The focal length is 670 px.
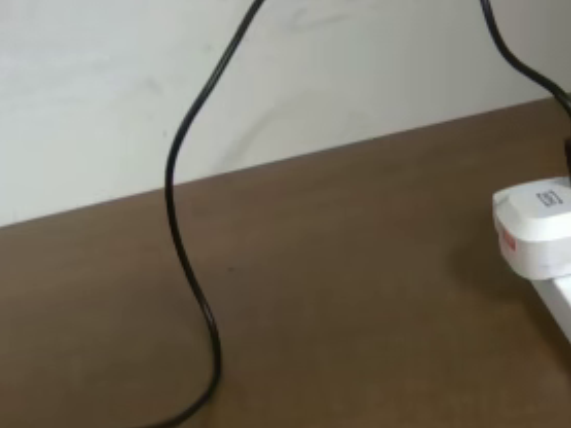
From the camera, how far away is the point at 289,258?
1.552 ft

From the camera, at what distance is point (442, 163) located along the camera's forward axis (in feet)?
1.80

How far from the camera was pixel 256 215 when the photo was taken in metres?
0.54

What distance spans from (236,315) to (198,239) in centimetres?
12.0

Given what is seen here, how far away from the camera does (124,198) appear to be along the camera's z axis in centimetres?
63.4

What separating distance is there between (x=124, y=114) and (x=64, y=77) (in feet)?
0.20

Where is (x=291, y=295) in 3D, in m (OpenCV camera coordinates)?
(0.003, 0.053, 0.430)

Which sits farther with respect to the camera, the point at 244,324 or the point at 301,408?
the point at 244,324

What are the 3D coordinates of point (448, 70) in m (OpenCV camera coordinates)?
(0.141, -0.125, 0.605)

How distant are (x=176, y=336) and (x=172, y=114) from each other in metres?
0.25

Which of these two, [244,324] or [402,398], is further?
[244,324]

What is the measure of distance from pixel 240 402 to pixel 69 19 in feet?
1.22

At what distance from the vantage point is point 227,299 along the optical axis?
444mm

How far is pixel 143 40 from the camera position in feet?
1.87

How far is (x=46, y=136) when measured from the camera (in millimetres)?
601

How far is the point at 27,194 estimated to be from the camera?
62.6 cm

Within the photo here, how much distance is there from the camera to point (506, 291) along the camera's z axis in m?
0.39

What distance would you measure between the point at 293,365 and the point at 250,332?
4.6cm

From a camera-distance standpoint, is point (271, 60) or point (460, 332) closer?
point (460, 332)

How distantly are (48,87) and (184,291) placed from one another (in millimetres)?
246

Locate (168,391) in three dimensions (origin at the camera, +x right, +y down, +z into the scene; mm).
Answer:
(-67, 101, 372)

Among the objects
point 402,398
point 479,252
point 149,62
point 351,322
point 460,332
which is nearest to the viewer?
point 402,398

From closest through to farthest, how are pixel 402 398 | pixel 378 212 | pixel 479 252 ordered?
pixel 402 398 → pixel 479 252 → pixel 378 212
